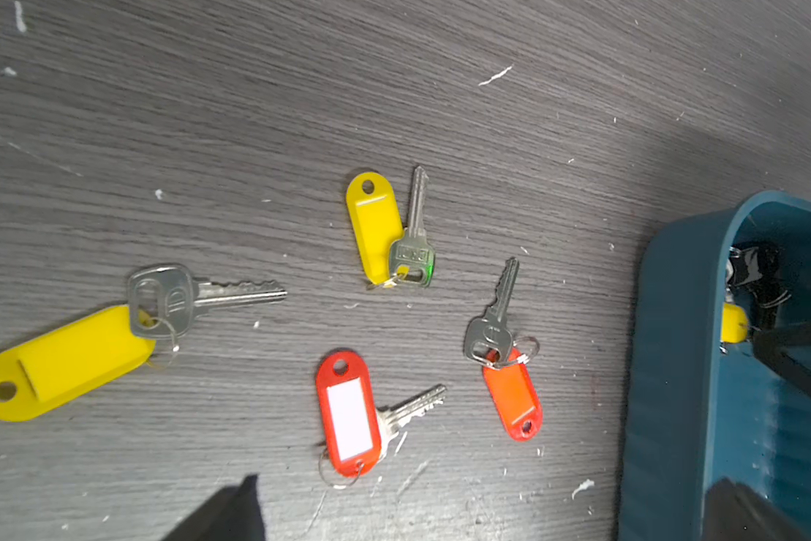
Input: If this photo were rotated 180 degrees, would the yellow-tagged key @ x=88, y=353 end up to the left or right of the red-tagged key @ x=512, y=386?
Output: right
Input: If someone pokes the right side of the red-tagged key @ x=512, y=386 from the camera's perspective, does it slide farther or closer with respect to the yellow-tagged key @ x=88, y=353?
Output: closer
Input: Switching sharp focus from the yellow-tagged key @ x=88, y=353 to the red-tagged key @ x=512, y=386, should the focus distance move nearer or farther?
Output: farther
